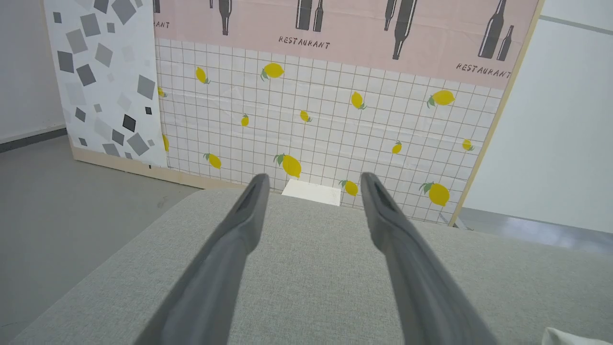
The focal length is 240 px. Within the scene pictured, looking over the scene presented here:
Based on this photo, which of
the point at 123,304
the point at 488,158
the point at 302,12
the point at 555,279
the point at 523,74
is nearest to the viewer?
the point at 123,304

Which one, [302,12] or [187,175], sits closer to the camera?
[302,12]

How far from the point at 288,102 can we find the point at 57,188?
1112 mm

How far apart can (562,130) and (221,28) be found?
1410 mm

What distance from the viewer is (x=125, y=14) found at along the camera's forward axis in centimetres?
86.8

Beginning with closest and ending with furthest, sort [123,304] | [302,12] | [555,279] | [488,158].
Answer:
[123,304] < [555,279] < [302,12] < [488,158]

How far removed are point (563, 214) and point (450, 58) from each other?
3.267 feet

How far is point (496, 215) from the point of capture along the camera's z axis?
1111 millimetres

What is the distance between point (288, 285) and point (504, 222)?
1.31 metres

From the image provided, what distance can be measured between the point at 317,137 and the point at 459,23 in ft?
1.93

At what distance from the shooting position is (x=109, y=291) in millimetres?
247

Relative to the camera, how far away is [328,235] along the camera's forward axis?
37.1 centimetres

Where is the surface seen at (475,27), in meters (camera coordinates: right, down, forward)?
(0.534, -0.428, 0.717)

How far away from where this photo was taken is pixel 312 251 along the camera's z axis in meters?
0.34

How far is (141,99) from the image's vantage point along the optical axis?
1.00 m

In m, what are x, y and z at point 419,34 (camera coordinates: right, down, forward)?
(0.369, -0.417, 0.750)

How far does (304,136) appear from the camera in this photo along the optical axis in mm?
939

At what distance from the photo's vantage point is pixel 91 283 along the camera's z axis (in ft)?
0.83

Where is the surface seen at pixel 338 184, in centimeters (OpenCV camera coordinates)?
(14.0, 8.8, 99.0)

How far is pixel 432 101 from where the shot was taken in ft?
2.67

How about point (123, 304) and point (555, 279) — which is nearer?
point (123, 304)

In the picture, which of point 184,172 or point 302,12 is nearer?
point 302,12

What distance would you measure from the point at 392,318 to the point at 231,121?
0.89 metres
